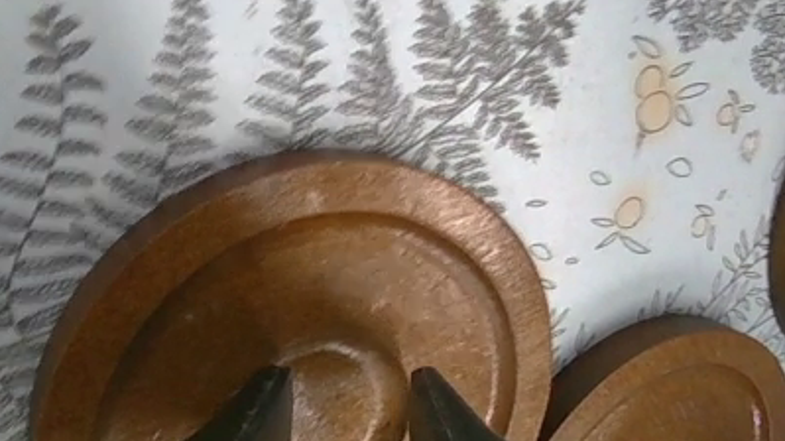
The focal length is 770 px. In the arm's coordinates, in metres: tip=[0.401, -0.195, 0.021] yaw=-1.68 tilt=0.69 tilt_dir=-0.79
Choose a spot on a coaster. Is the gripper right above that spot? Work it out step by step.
Coaster: pixel (345, 270)
Going straight down, the gripper lands at: (342, 375)
Error right in the image ≈ 0.001 m
Error up in the image ≈ 0.021 m
Image right, in the arm's axes = (cos(yaw), sin(yaw)) = (cos(-1.68), sin(-1.68)) = (-0.109, -0.994)
Image up, in the arm's axes = (-sin(yaw), cos(yaw)) = (0.994, -0.109)
Move = error right × image right + error up × image up = 0.001 × (-0.109, -0.994) + 0.021 × (0.994, -0.109) = (0.021, -0.003) m
New position = tip + move = (0.401, -0.195) + (0.021, -0.003) = (0.422, -0.198) m
Distance to move = √(0.021² + (-0.003)²) = 0.021 m
Lined up (within 0.02 m)? 0.021 ≥ 0.02, so no
